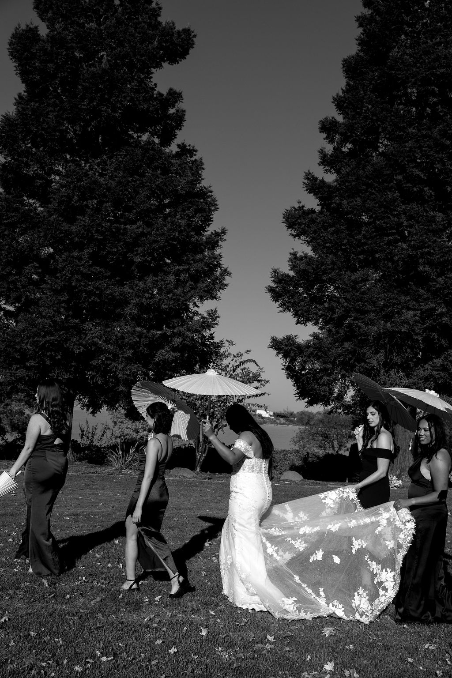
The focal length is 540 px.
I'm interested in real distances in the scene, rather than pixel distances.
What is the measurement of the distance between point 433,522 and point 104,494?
10093 millimetres

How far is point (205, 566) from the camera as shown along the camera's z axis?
25.6 ft

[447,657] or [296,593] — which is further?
[296,593]

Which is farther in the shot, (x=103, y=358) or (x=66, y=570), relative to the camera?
(x=103, y=358)

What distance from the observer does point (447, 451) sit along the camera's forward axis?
6.05 m

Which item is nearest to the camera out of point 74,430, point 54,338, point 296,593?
point 296,593

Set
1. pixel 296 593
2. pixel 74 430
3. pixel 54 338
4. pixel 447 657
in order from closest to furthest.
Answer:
1. pixel 447 657
2. pixel 296 593
3. pixel 54 338
4. pixel 74 430

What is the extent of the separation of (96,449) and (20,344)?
597 cm

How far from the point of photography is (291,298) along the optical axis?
74.5 ft

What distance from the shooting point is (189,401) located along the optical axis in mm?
22047

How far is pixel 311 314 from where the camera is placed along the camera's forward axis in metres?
22.2

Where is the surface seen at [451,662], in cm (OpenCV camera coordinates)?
(204, 293, 486)

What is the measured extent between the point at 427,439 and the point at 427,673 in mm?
2361

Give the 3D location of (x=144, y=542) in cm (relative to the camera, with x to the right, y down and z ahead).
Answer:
(-100, 248, 655)

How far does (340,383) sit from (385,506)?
1580 centimetres

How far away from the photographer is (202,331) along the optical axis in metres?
21.9

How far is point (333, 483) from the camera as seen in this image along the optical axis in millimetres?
20016

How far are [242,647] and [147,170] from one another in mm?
19932

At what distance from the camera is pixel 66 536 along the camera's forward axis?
9.16 metres

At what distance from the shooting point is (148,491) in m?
6.32

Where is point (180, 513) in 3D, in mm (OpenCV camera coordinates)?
(-1023, 3937, 12125)

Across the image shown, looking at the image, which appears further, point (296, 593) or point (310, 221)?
point (310, 221)

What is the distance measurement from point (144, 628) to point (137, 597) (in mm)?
921
